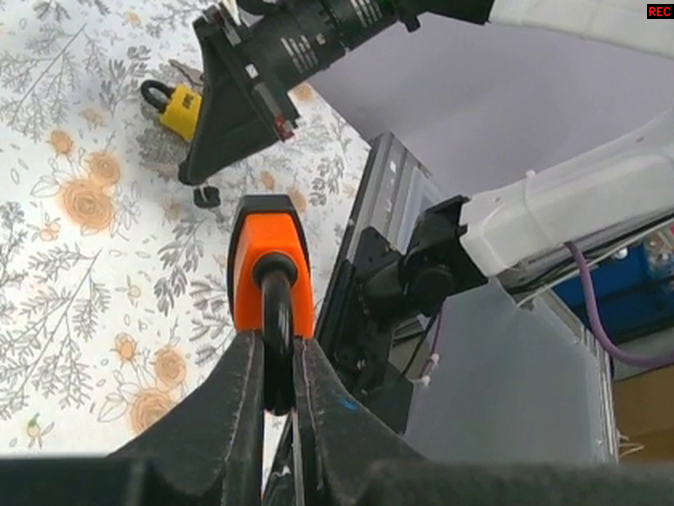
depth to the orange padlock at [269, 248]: 6.0 inches
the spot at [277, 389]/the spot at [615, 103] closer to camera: the spot at [277, 389]
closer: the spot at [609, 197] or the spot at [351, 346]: the spot at [609, 197]
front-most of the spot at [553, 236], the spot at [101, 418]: the spot at [101, 418]
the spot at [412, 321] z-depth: 28.3 inches
